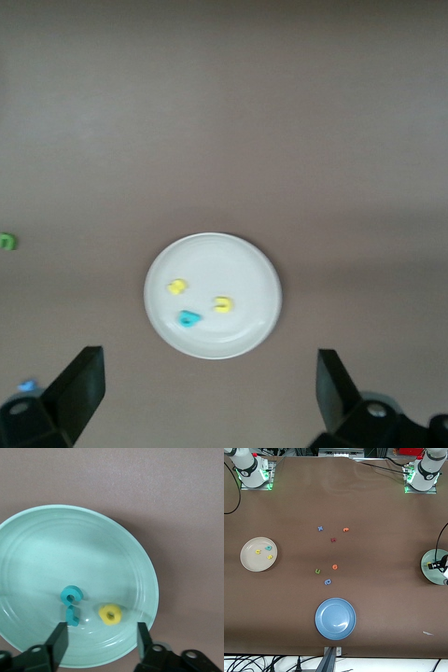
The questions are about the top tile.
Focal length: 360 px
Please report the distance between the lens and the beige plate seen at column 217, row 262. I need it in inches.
21.3in.

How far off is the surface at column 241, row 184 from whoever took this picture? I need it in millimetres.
523mm.

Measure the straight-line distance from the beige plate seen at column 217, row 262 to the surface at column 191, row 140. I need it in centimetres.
18.1cm.

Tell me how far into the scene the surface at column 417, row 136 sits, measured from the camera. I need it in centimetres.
48.9cm.

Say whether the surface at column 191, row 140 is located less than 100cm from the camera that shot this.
Yep.

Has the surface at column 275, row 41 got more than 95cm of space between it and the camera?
Nope.

